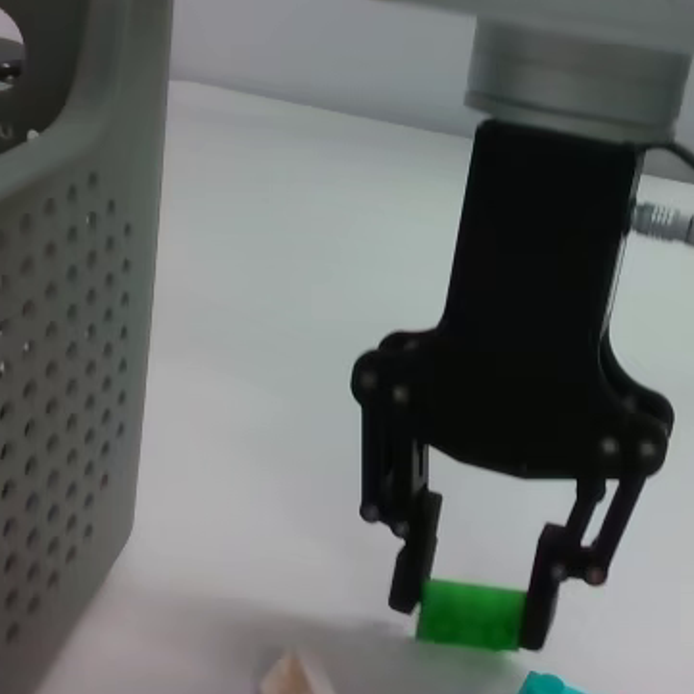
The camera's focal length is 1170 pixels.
need width of the green block near (468, 614)
[cm]
Answer: about 1.7 centimetres
Along its longest axis, how long is the green block near (468, 614)? [cm]
Answer: about 2.9 centimetres
